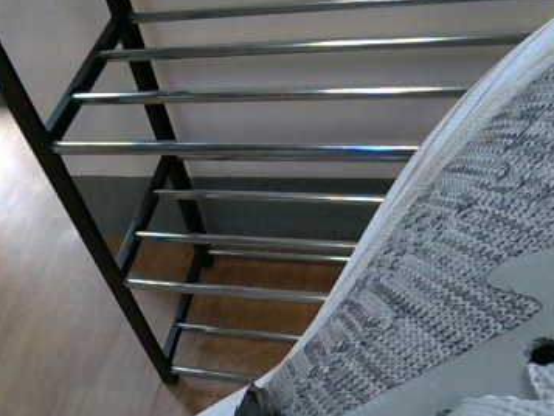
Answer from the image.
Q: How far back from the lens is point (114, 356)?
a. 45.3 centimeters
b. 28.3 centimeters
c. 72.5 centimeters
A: c
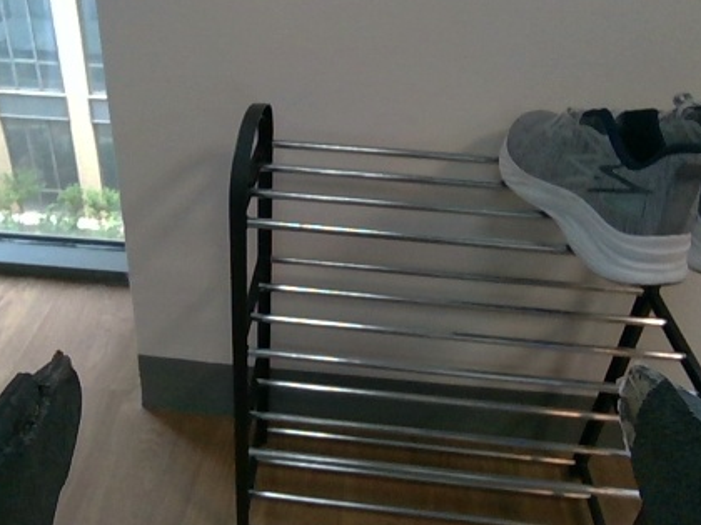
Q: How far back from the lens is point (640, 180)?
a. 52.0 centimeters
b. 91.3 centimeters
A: a
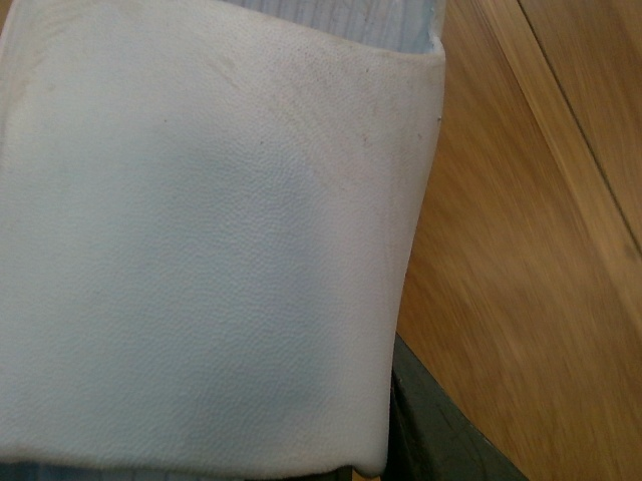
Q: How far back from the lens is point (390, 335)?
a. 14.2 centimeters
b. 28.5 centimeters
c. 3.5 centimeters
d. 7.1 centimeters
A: d
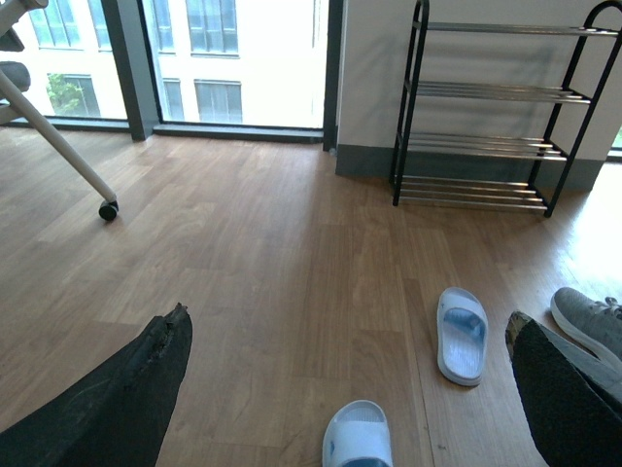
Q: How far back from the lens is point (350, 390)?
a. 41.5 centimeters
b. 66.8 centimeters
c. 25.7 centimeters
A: b
